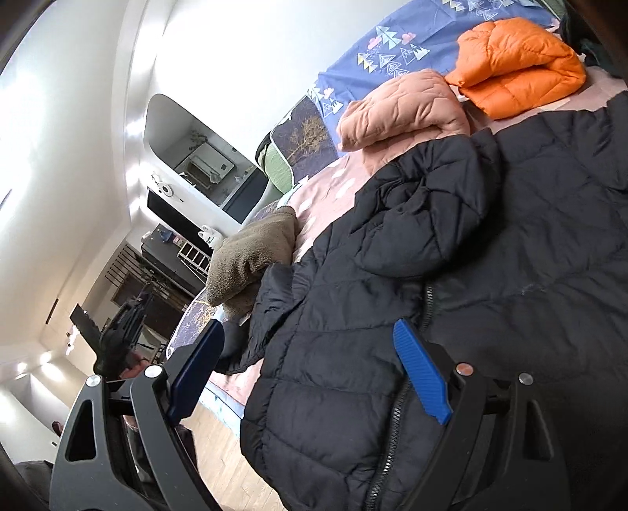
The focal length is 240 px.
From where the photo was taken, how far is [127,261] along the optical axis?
416.4 centimetres

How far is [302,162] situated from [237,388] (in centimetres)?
143.7

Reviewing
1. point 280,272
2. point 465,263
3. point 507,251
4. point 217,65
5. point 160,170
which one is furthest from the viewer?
point 160,170

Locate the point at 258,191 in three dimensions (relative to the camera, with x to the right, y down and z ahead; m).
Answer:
(-0.837, -1.045, 3.682)

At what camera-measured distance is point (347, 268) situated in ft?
1.04

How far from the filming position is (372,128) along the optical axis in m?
0.34

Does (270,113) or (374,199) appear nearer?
(374,199)

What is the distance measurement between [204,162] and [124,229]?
2189mm

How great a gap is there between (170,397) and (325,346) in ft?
0.64

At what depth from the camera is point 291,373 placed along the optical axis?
0.828ft

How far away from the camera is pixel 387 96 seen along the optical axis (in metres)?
0.31

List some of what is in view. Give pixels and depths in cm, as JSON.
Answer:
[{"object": "folded peach jacket", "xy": [404, 108], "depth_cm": 29.3}]

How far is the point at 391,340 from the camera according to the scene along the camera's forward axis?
0.19 metres

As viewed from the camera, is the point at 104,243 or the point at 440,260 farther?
the point at 104,243

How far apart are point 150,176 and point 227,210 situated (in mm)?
1422

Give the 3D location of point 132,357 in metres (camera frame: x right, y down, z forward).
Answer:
(-0.261, 0.147, 0.259)

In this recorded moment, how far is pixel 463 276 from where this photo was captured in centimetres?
17.2

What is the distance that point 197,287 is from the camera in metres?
4.34
